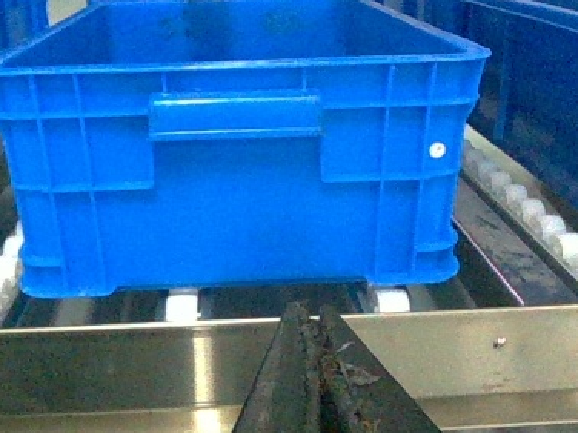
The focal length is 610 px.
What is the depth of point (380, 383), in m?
0.077
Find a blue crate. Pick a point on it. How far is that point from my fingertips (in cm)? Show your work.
Where the fingertips would meet: pixel (301, 342), depth ~ 10.1 cm
Blue crate: pixel (232, 145), depth ~ 38.6 cm
Ahead = object depth - fingertip depth = 38.6 - 10.1 = 28.5 cm
Right of the fingertips ~ -1.8 cm
Down from the fingertips ~ -6.0 cm
Total distance = sqrt(ahead**2 + right**2 + down**2) = sqrt(28.5**2 + (-1.8)**2 + (-6.0)**2) = 29.2 cm
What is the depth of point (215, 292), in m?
0.437
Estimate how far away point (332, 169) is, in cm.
39.7
